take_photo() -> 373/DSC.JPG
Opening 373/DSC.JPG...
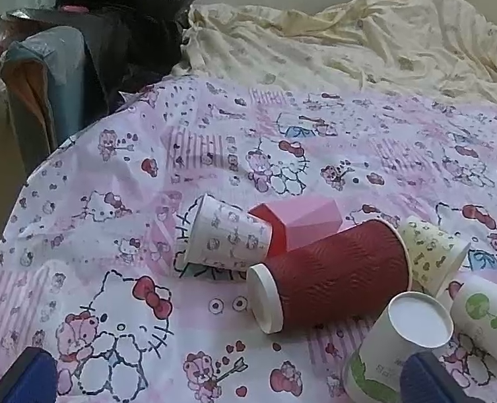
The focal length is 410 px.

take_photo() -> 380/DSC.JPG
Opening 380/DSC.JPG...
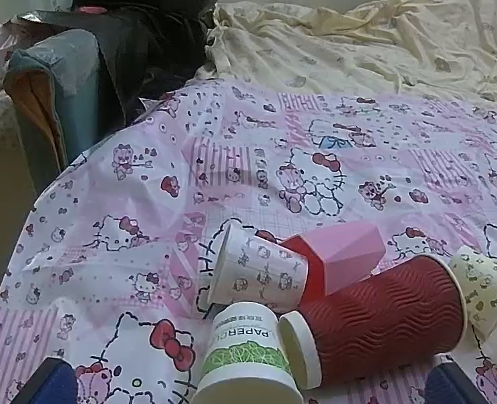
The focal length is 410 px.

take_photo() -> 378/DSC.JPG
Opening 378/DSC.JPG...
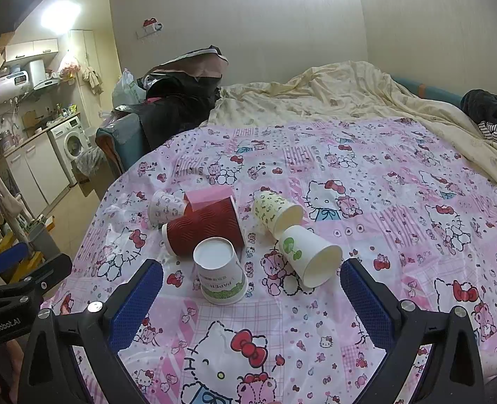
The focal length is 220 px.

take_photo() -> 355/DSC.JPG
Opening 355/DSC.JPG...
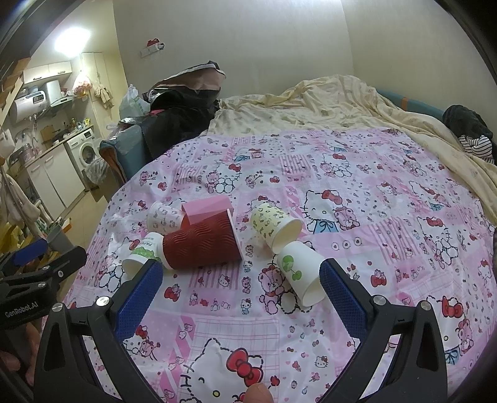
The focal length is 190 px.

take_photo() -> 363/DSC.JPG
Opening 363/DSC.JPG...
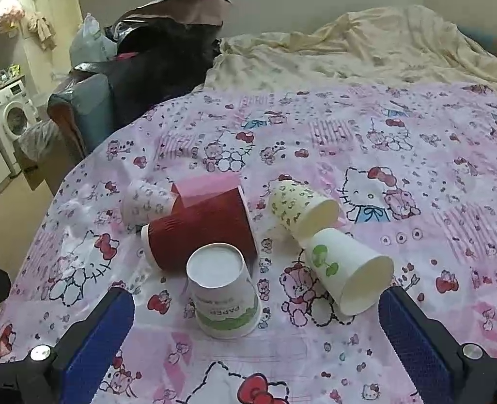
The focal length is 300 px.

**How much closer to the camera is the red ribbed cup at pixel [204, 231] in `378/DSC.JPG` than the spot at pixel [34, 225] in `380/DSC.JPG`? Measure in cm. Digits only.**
8.1

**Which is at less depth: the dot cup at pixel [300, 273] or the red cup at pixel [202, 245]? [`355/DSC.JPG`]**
dot cup

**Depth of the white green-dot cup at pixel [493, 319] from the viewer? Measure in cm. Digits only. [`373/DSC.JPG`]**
30.2

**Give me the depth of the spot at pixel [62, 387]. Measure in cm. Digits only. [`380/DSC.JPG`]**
9.5

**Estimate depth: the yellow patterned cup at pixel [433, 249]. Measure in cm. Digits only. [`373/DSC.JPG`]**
36.7

